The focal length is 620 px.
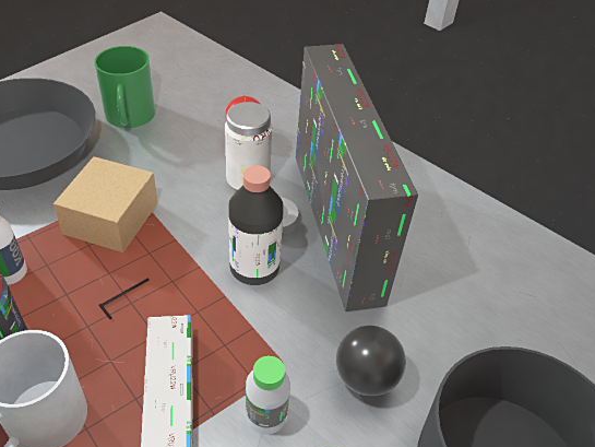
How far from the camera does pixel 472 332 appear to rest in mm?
746

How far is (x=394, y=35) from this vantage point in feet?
9.10

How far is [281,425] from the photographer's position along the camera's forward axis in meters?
0.64

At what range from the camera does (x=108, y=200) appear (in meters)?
0.78

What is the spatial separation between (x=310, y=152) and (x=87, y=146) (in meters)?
0.35

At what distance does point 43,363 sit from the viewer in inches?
24.81

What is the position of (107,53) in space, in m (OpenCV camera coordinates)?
(-0.296, -0.265, 0.957)

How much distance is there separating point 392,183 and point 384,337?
15.9cm

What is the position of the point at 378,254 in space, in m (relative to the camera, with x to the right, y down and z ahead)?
(0.088, 0.034, 0.686)

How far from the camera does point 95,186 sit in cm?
79.5

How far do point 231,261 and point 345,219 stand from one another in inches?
6.14

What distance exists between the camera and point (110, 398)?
0.65 meters

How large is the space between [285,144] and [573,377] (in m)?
0.53

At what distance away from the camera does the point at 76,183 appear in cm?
79.8
